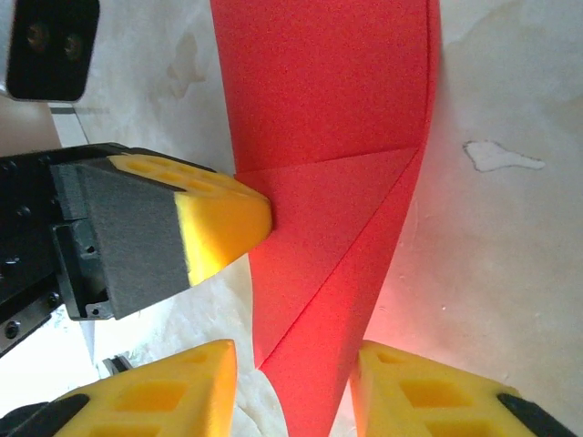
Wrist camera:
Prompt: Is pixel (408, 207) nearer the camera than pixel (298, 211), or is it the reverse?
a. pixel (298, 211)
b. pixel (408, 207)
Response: b.

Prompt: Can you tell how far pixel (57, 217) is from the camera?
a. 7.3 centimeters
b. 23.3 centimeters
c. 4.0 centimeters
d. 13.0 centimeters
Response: d.

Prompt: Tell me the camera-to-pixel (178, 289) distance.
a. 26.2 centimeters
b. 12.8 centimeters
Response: b.

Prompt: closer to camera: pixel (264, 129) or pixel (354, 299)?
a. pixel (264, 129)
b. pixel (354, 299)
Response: b.

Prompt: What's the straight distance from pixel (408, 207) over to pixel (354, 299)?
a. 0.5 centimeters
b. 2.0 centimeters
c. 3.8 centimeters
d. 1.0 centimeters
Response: c.

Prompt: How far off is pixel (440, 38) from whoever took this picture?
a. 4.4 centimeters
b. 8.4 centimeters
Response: b.

